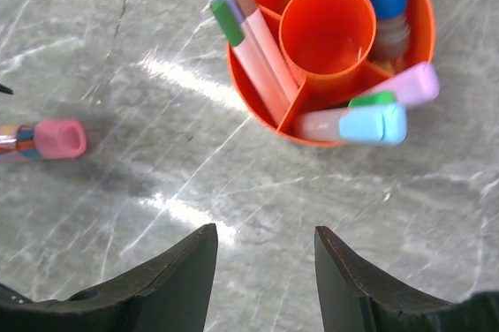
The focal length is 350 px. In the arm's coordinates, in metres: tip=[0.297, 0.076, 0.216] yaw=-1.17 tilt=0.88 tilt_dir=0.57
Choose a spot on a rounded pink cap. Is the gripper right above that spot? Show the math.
Rounded pink cap: at (60, 139)
Spot straight below the gripper: (312, 205)
Error right in the image ≈ -0.257 m
Error up in the image ≈ 0.068 m
Image right, in the arm's axes = (cos(yaw), sin(yaw)) = (cos(-1.17), sin(-1.17)) = (0.390, -0.921)
Image up, in the arm's axes = (-sin(yaw), cos(yaw)) = (0.921, 0.390)
Move = error right × image right + error up × image up = -0.257 × (0.390, -0.921) + 0.068 × (0.921, 0.390) = (-0.038, 0.263) m
Goal = tip + move = (0.297, 0.076) + (-0.038, 0.263) = (0.259, 0.339) m
Length of the move = √((-0.038)² + 0.263²) = 0.266 m
Lined up (within 0.02 m)? 0.266 ≥ 0.02, so no
